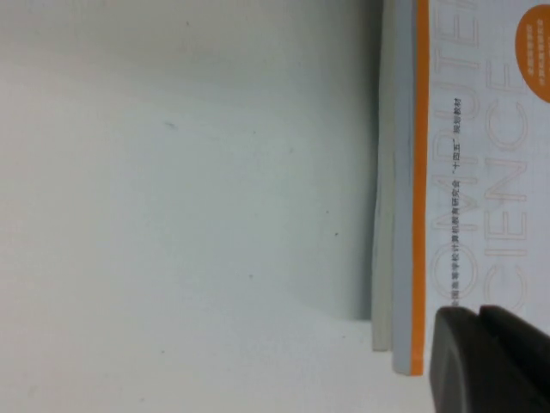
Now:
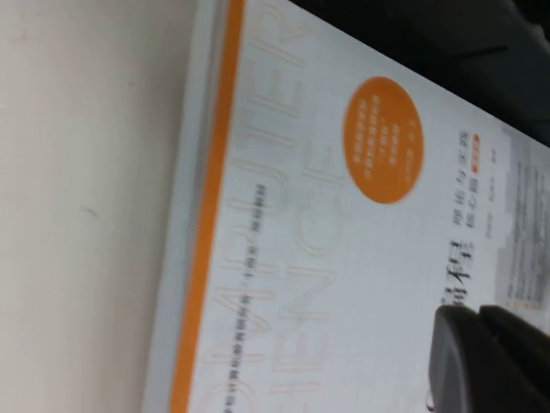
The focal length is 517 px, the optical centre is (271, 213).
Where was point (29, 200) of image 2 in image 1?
[119, 122]
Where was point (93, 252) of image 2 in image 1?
[175, 158]
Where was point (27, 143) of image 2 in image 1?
[110, 80]
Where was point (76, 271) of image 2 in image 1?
[164, 174]
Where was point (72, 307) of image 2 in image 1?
[165, 202]
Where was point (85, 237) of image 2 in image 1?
[166, 147]
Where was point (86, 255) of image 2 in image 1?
[169, 161]
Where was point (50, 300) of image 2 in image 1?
[147, 197]
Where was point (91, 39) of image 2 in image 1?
out of view
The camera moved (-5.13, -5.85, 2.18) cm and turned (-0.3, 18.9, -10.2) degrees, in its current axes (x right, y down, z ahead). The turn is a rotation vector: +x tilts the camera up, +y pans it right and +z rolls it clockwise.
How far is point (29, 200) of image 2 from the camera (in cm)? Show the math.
In image 1: (119, 122)
Lens distortion: small
Without the rotation = (119, 122) rotated by (0.3, -18.9, 10.2) degrees = (-70, 57)
Disparity in y = 57 - 200 = -143 px
Pixels from centre = 57 - 213 = -156 px
Depth = (focal length * move down - pixels from centre * move ahead) / disparity = (517 * (-5.85) - (-156) * 2.18) / (-143) = (-3024.45 - (-340.08)) / (-143) = -2684.37 / (-143) = 18.8 cm
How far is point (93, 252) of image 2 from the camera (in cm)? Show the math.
In image 1: (175, 158)
Lens distortion: small
Without the rotation = (175, 158) rotated by (0.3, -18.9, 10.2) degrees = (-6, 114)
Disparity in y = 114 - 252 = -138 px
Pixels from centre = 114 - 213 = -99 px
Depth = (focal length * move down - pixels from centre * move ahead) / disparity = (517 * (-5.85) - (-99) * 2.18) / (-138) = (-3024.45 - (-215.82)) / (-138) = -2808.63 / (-138) = 20.4 cm
